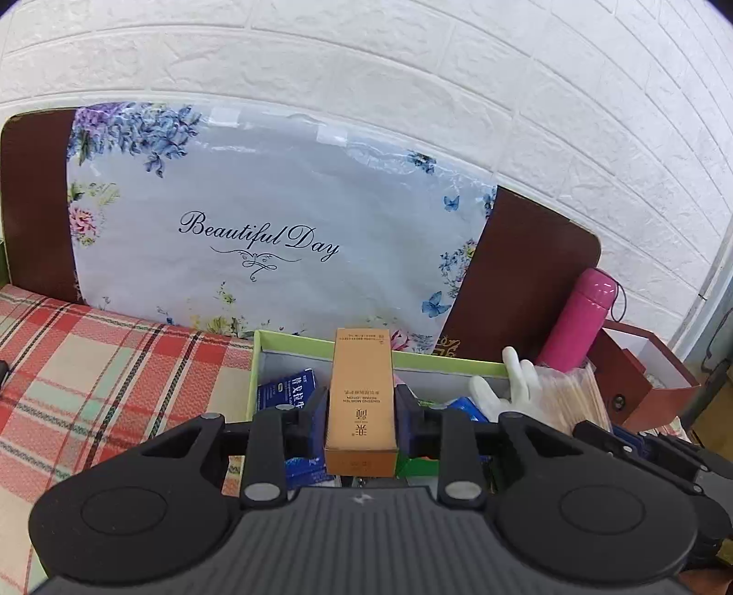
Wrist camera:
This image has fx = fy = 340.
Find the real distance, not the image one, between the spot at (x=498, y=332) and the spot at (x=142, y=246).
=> 18.3 inches
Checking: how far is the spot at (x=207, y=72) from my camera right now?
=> 10.0 inches
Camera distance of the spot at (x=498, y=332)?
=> 17.7 inches
